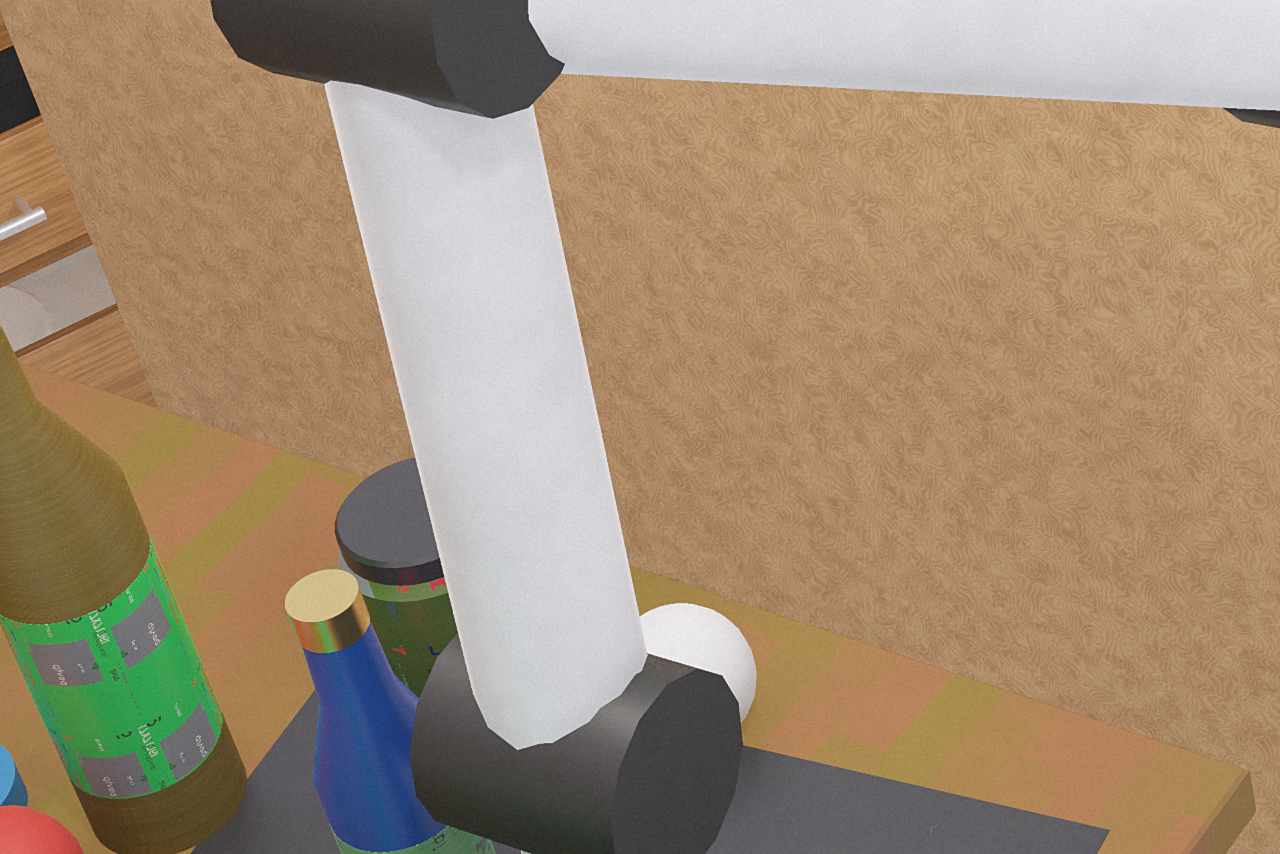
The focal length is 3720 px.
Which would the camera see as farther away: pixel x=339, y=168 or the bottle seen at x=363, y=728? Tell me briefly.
The more distant is pixel x=339, y=168.

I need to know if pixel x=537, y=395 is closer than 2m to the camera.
Yes

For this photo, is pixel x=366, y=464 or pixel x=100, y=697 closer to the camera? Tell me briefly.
Pixel x=100, y=697 is closest.

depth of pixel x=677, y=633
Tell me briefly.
1.6m from the camera.

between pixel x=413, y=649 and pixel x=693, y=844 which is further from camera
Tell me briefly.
Pixel x=413, y=649 is more distant.

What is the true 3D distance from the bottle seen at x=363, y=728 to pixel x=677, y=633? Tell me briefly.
approx 0.2m

